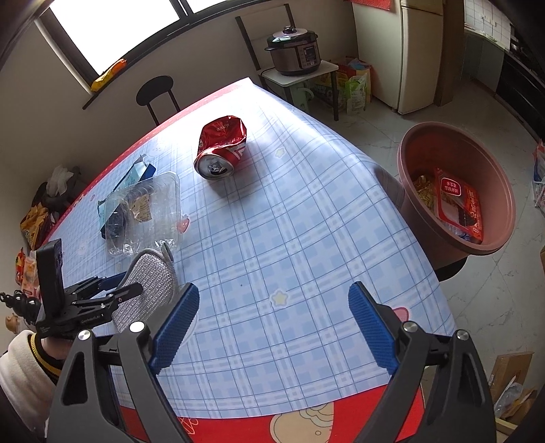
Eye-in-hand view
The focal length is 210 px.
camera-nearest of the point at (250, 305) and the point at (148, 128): the point at (250, 305)
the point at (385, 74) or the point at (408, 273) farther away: the point at (385, 74)
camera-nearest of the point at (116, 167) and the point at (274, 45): the point at (116, 167)
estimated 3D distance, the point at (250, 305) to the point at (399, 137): 1398 mm
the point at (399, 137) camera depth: 1093 mm
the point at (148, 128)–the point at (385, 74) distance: 1653 mm
